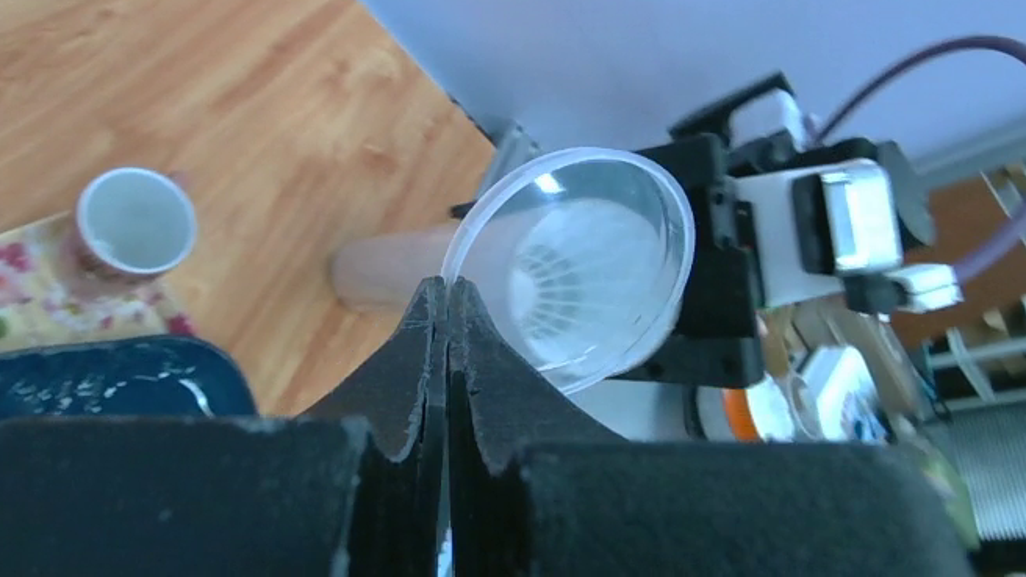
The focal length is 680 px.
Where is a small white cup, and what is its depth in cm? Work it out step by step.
Location: (135, 216)
Endpoints: (135, 168), (135, 285)
Apparent size = 285 - 168 = 117 px
Actual size ≈ 7.3 cm
Distance from the camera = focal length × actual size / apparent size = 680 × 7.3 / 117 = 42.4 cm
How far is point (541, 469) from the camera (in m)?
0.034
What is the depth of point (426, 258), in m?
0.494
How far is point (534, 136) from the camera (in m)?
0.896
